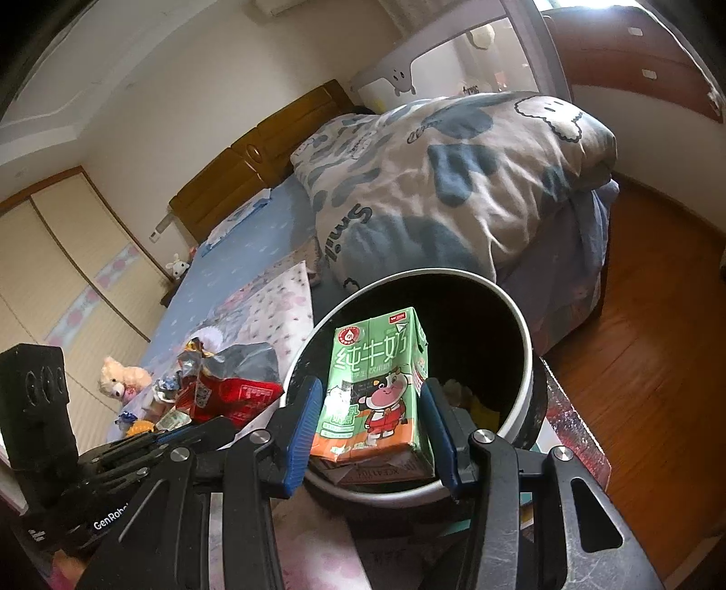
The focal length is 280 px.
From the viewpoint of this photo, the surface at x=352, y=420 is 0.108 m away.
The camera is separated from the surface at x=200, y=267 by 1.578 m.
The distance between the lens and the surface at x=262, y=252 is 0.966 m.
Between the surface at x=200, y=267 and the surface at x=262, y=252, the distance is 0.942 m.
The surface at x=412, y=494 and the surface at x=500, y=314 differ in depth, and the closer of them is the surface at x=412, y=494.
